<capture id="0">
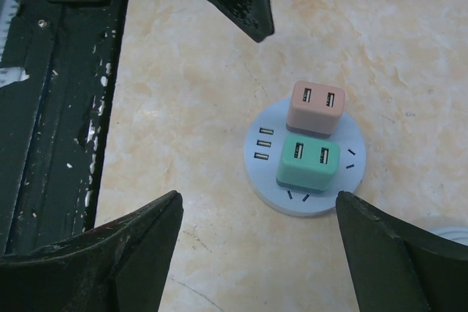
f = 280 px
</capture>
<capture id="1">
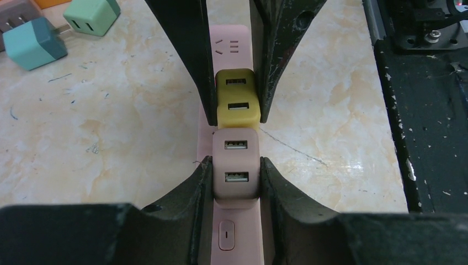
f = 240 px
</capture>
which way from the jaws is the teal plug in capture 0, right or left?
right
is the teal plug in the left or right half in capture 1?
left
